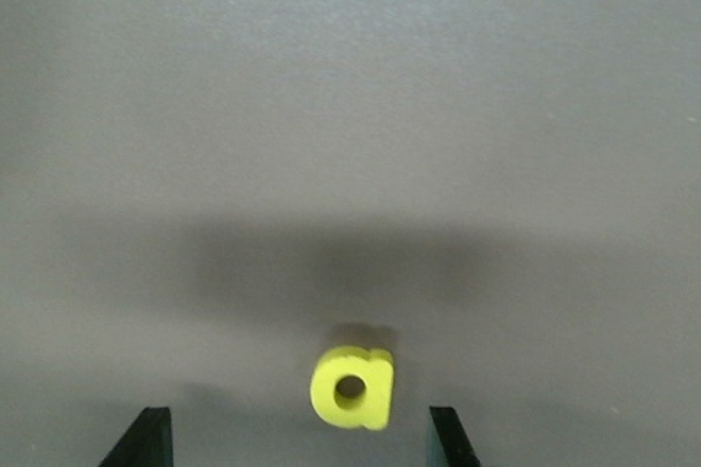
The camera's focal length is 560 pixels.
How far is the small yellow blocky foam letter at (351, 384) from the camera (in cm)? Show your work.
Actual size: about 2.5 cm
Endpoints: (348, 427), (355, 347)
Size in pixels = sqrt((355 - 348)^2 + (427 - 347)^2) = 80 px
Distance from the camera = focal length * actual size / size in pixels = 560 * 2.5 / 80 = 17.5 cm
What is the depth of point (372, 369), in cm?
17.1
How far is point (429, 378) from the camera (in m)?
0.180
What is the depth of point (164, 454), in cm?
14.9
